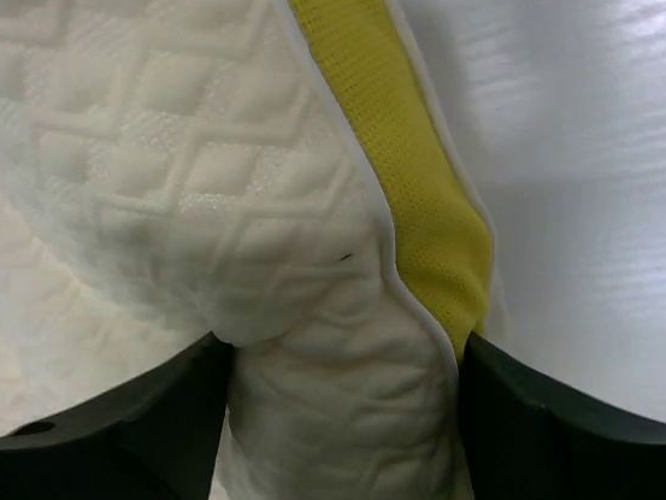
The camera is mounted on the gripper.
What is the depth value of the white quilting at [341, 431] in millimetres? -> 116mm
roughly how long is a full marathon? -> about 42 km
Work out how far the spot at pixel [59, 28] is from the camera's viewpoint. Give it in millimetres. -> 113mm
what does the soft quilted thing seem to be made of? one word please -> fabric
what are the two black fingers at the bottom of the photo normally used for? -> they're used for gripping and holding things.
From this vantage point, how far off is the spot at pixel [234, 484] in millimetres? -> 138mm
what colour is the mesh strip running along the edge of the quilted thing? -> yellow
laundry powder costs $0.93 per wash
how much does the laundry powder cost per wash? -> $0.93 per wash
